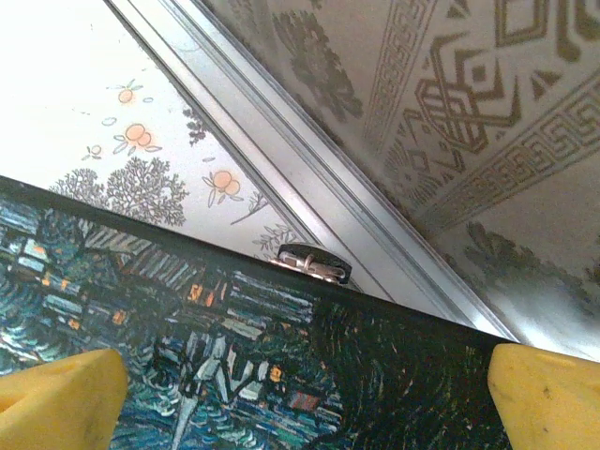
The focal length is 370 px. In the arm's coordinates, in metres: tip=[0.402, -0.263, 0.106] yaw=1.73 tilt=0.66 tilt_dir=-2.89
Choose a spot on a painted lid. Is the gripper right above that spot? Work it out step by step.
Painted lid: at (235, 348)
Going straight down, the gripper lands at: (308, 360)
Error right in the image ≈ -0.020 m
Error up in the image ≈ 0.003 m
Image right, in the arm's axes = (cos(yaw), sin(yaw)) = (cos(1.73), sin(1.73)) = (-0.159, 0.987)
Image up, in the arm's axes = (-sin(yaw), cos(yaw)) = (-0.987, -0.159)
Move = error right × image right + error up × image up = -0.020 × (-0.159, 0.987) + 0.003 × (-0.987, -0.159) = (0.000, -0.020) m
New position = tip + move = (0.402, -0.263) + (0.000, -0.020) = (0.402, -0.283) m
Length of the move = √(0.000² + (-0.020)²) = 0.02000 m
Lined up (within 0.02 m)? 0.02000 ≥ 0.02, so no
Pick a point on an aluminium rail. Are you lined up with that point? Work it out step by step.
Aluminium rail: at (309, 179)
Going straight down, the gripper lands at: (308, 360)
Error right in the image ≈ -0.003 m
Error up in the image ≈ 0.081 m
Image right, in the arm's axes = (cos(yaw), sin(yaw)) = (cos(1.73), sin(1.73)) = (-0.159, 0.987)
Image up, in the arm's axes = (-sin(yaw), cos(yaw)) = (-0.987, -0.159)
Move = error right × image right + error up × image up = -0.003 × (-0.159, 0.987) + 0.081 × (-0.987, -0.159) = (-0.079, -0.016) m
New position = tip + move = (0.402, -0.263) + (-0.079, -0.016) = (0.323, -0.279) m
Length of the move = √((-0.079)² + (-0.016)²) = 0.081 m
Lined up (within 0.02 m)? 0.081 ≥ 0.02, so no
